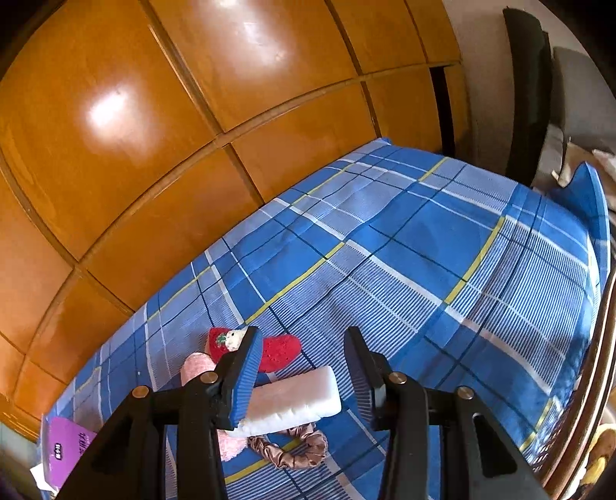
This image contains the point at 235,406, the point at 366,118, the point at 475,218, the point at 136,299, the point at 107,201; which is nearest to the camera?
the point at 235,406

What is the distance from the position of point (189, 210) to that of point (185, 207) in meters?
0.011

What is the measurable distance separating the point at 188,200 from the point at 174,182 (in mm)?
47

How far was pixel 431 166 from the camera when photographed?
1.248 feet

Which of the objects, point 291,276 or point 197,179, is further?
point 197,179

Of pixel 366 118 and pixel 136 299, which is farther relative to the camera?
pixel 366 118

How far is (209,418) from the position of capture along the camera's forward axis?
53 mm

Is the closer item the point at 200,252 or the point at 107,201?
the point at 107,201

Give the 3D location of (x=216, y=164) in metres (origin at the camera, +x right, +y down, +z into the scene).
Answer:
(-0.174, -0.168, 0.412)

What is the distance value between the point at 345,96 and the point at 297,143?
183mm

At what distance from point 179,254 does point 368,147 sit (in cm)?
48.7

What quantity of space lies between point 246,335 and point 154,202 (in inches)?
15.40

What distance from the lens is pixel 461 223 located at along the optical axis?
26.7 centimetres

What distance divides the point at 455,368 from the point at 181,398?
0.201 m

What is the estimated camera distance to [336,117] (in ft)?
1.650

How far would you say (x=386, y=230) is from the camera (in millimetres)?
307

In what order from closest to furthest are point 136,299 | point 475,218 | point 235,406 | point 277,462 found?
point 235,406 → point 277,462 → point 475,218 → point 136,299

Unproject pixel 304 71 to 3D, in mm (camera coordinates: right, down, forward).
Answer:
(-5, -390, 409)

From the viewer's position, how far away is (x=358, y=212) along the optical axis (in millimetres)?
352

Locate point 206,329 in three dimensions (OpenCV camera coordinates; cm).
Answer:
(-13.9, 10.8, 29.2)

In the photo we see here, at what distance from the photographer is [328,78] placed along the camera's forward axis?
44.4 cm

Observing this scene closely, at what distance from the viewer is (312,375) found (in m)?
0.182

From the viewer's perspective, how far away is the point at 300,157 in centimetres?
50.1
